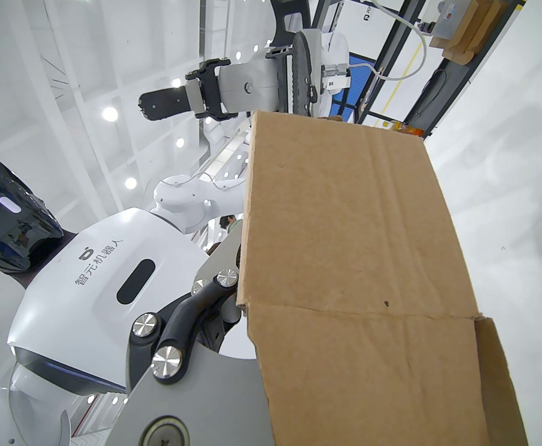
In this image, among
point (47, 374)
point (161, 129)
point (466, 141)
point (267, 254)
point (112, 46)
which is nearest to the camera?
point (267, 254)

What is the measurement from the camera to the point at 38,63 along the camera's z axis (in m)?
2.02

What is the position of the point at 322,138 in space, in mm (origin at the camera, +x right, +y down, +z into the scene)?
(19, -33, 83)

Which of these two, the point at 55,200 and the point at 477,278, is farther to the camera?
the point at 55,200

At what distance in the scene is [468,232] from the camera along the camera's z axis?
287 mm

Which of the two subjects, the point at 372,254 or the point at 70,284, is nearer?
the point at 372,254

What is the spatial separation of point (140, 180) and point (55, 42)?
2.20 metres

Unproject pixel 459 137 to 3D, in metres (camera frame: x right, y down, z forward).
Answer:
(0.322, -0.147, 0.356)

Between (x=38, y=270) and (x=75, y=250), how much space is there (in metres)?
0.15

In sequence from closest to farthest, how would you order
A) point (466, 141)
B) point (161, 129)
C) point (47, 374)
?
point (47, 374), point (466, 141), point (161, 129)

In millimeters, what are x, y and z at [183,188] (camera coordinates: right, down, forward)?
(-202, -77, 477)

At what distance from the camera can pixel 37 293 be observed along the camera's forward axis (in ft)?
0.85

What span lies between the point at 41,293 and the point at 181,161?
15.458 feet

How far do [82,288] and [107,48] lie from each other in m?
4.02

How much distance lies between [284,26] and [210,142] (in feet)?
16.93

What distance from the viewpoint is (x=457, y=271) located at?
70mm

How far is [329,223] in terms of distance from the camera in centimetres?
6.9

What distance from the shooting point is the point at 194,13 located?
3388 millimetres

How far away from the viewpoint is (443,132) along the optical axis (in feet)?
1.31

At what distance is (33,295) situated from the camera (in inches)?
10.20

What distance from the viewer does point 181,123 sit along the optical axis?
13.433ft

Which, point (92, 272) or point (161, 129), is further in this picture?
point (161, 129)
